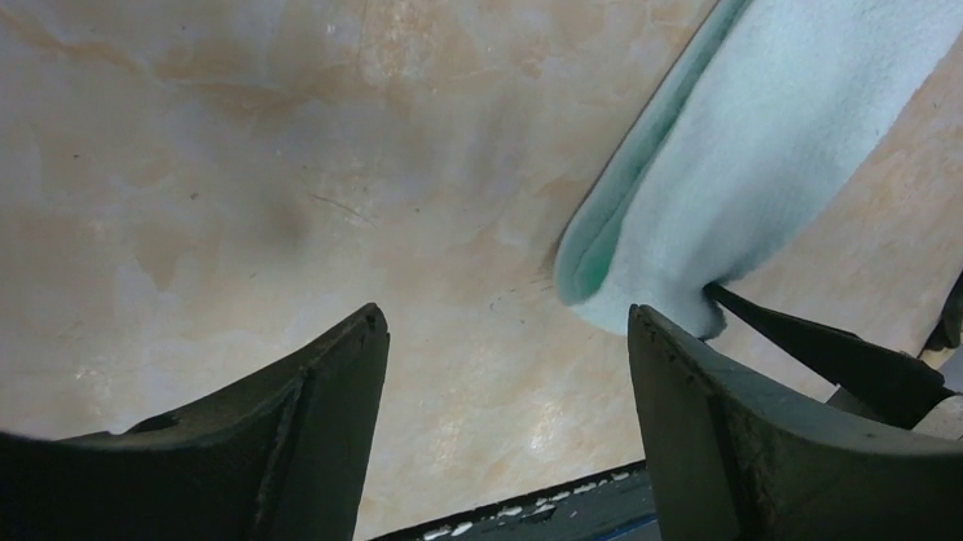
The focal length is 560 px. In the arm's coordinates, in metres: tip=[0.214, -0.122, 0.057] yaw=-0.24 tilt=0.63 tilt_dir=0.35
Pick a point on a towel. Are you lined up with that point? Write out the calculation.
Towel: pixel (845, 9)
Going straight down, the gripper lands at: (429, 239)
Offset right in the picture: about 0.185 m
Offset up in the picture: about 0.062 m
Picture right, in the arm's axes = (cos(yaw), sin(yaw)) = (cos(-0.24), sin(-0.24)) = (0.971, -0.238)
Picture up, in the arm's axes = (-sin(yaw), cos(yaw)) = (0.238, 0.971)
Move = offset right * picture right + offset up * picture up = 0.185 * (0.971, -0.238) + 0.062 * (0.238, 0.971) = (0.194, 0.016) m
New position = tip + move = (0.214, -0.122) + (0.194, 0.016) = (0.408, -0.106) m
Length of the move = sqrt(0.194^2 + 0.016^2) = 0.195 m
Lined up (within 0.02 m)? 0.195 >= 0.02, so no
